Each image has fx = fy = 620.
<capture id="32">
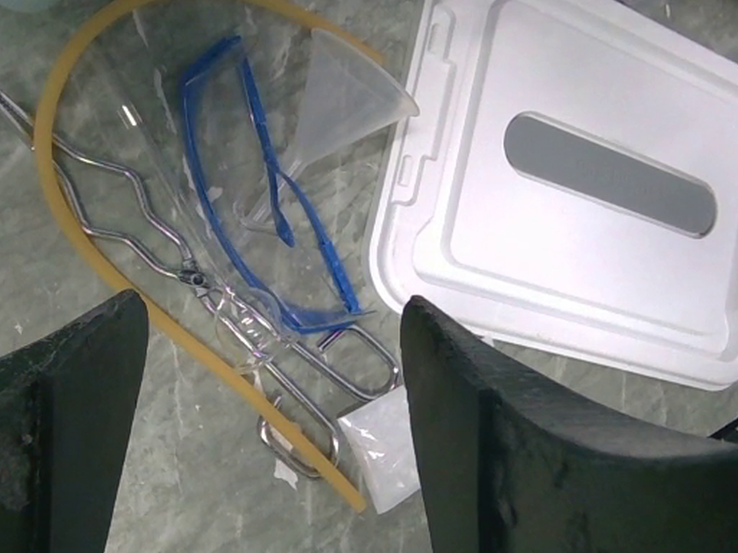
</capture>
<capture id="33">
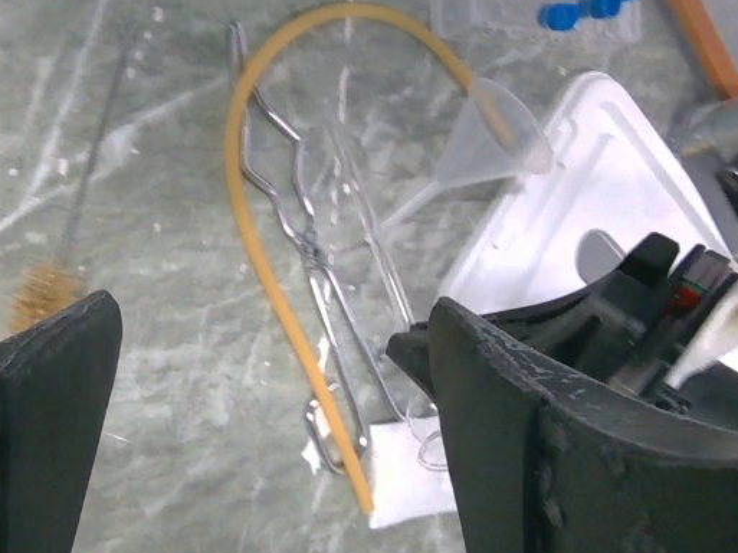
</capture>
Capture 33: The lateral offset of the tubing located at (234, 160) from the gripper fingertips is 0.026 meters to the left.
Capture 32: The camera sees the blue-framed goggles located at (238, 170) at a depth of 0.303 meters.
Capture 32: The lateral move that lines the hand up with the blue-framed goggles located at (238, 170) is 0.024 meters to the left.
